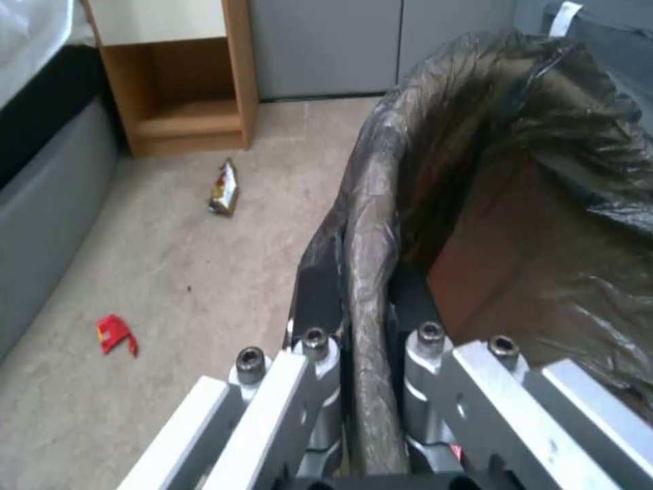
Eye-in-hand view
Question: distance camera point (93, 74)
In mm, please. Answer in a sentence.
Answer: The camera is separated from point (93, 74) by 944 millimeters.

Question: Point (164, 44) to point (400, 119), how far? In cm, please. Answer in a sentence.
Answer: The real-world distance between point (164, 44) and point (400, 119) is approximately 141.0 centimeters.

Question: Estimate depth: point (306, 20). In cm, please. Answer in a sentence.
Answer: The distance from the camera to point (306, 20) is 129.0 centimeters.

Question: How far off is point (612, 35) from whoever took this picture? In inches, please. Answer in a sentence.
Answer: Along the camera's viewing axis, point (612, 35) is 30.2 inches out.

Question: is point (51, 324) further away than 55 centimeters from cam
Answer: Yes

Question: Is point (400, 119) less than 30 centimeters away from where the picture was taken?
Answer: Yes

